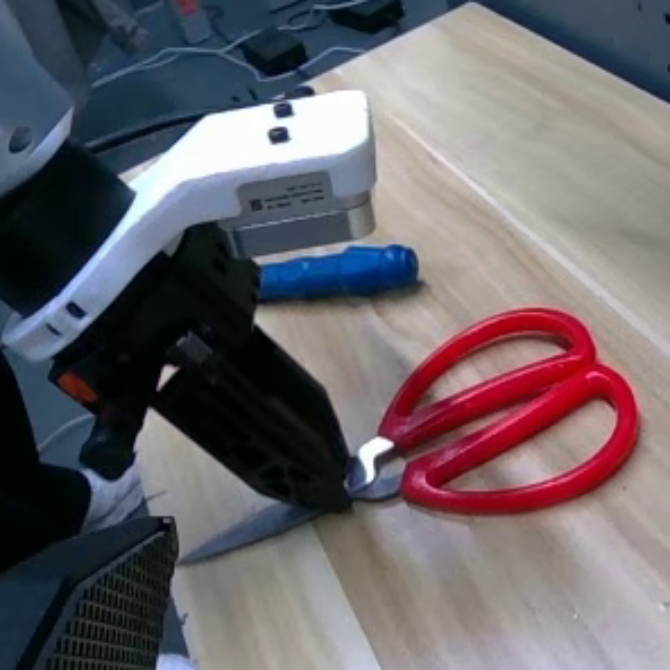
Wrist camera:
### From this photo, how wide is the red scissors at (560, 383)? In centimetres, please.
9.3

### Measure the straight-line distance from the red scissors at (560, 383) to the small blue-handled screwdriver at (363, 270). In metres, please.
0.112

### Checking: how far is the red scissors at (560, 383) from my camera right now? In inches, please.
12.7

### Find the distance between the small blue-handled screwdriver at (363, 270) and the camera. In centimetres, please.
38.8

